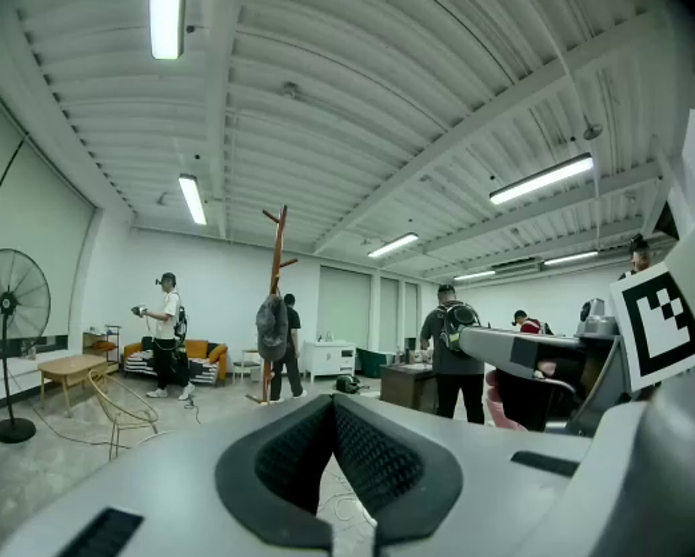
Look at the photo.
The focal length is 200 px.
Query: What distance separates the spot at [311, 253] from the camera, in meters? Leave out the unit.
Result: 6.080
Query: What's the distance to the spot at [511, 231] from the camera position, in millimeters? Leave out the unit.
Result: 4449
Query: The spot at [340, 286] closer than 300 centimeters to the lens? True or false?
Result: false
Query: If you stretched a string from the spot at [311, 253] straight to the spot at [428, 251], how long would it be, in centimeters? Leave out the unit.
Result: 345.8
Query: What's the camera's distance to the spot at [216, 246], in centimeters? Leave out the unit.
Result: 500.2
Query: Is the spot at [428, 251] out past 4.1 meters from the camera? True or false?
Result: true
